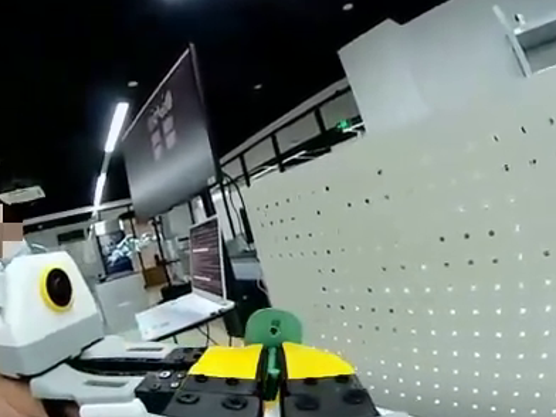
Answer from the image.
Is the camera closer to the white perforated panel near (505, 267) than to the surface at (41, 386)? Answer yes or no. no
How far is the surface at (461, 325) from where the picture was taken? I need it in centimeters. 24.5cm
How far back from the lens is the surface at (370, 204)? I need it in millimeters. 312mm
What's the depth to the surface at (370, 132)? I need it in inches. 110.3in
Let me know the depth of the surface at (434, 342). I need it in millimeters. 271mm
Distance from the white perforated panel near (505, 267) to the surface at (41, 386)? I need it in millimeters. 337mm
